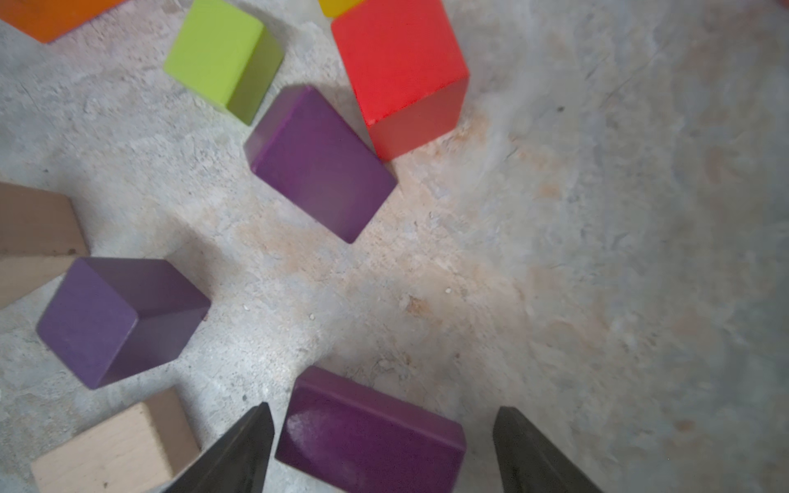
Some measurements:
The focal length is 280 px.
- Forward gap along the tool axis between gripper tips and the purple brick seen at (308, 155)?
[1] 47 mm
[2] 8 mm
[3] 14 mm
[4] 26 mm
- 4
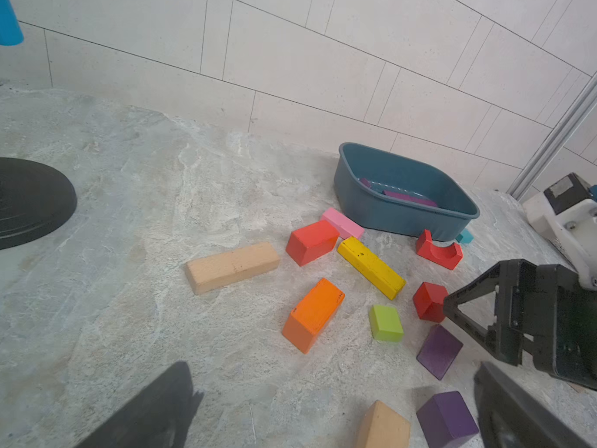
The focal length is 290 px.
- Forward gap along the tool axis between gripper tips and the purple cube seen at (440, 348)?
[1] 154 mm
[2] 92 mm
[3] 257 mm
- 1
